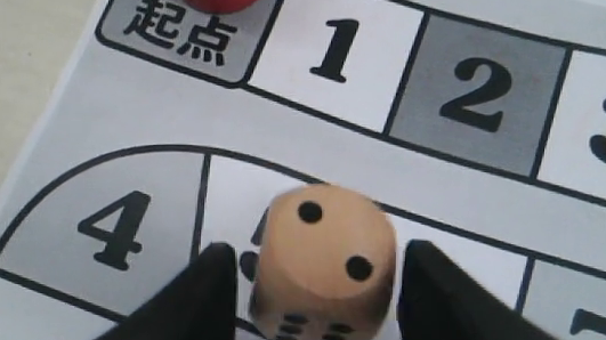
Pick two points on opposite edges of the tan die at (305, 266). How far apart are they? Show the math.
Actual size: about 2.8 cm
Endpoints: (257, 258), (394, 281)
Size in the image = sqrt((394 - 257)^2 + (281 - 258)^2) = 139 px
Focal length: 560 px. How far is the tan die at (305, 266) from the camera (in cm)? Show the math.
Distance from the camera = focal length * actual size / size in the image = 560 * 2.8 / 139 = 11.3 cm
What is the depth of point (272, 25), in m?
0.184
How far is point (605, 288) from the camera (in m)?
0.161
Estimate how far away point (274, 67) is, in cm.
18.0
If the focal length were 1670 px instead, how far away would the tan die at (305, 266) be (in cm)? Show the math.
Distance from the camera = focal length * actual size / size in the image = 1670 * 2.8 / 139 = 33.6 cm
